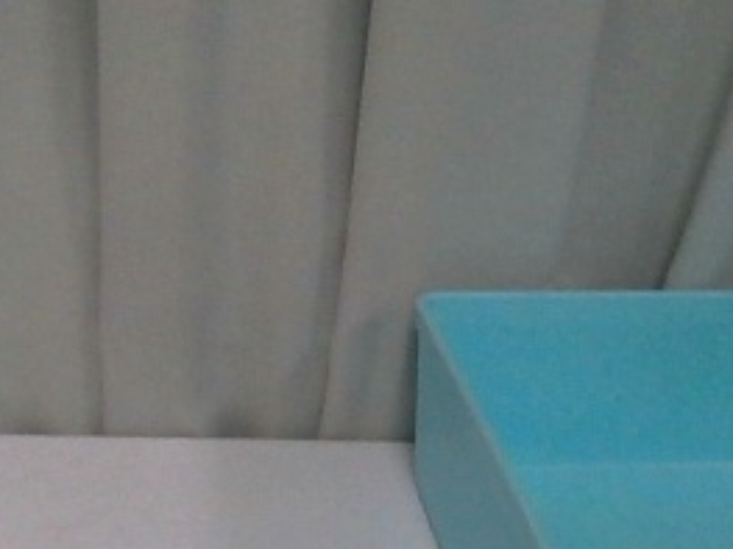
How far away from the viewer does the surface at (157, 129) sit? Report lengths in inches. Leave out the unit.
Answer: 20.3
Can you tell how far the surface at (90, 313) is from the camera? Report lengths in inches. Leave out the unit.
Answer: 22.3
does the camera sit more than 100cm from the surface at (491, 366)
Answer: no
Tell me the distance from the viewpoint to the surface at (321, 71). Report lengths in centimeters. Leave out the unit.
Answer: 51.8
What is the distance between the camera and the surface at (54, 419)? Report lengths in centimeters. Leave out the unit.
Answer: 59.5
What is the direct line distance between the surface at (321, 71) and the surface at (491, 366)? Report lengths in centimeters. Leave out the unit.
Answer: 17.1
